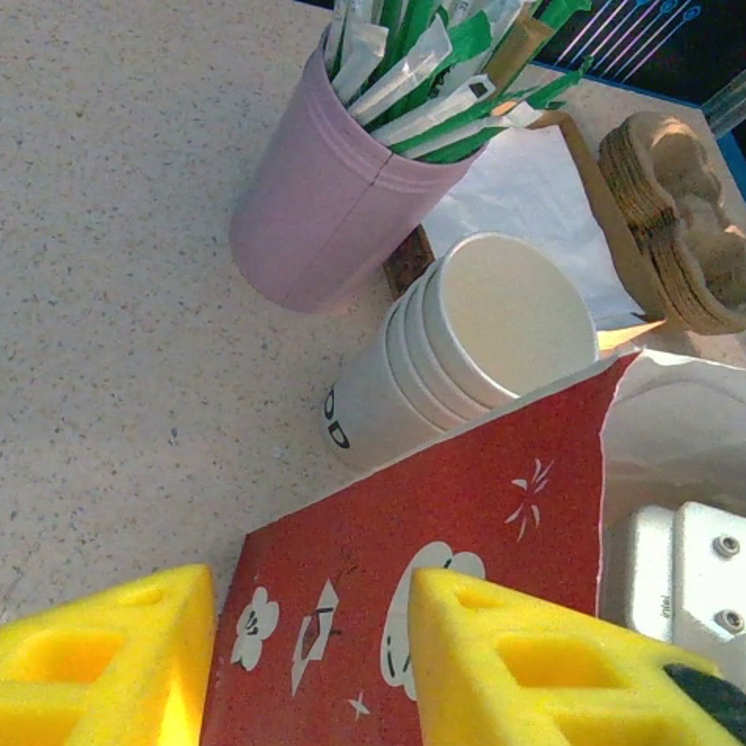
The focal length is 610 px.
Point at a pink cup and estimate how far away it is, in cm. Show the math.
Position in the image: (331, 202)
Edge pixels: (265, 154), (396, 246)
Apparent size = √((396 - 265)² + (246 - 154)²) = 160 px
Physical size ≈ 9.3 cm
Depth = focal length · physical size / apparent size = 610 · 9.3 / 160 = 35.5 cm
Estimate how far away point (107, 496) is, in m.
0.331
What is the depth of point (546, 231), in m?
0.508
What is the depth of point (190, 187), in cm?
43.0
